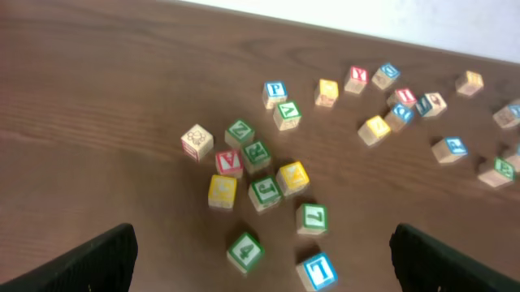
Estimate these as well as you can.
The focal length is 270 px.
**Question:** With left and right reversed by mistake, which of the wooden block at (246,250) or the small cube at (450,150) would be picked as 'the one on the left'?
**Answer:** the small cube

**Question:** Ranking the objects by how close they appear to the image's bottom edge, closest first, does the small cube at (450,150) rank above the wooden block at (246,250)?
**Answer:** no

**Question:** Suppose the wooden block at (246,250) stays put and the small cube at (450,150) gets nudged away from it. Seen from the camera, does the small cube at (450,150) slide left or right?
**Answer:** right

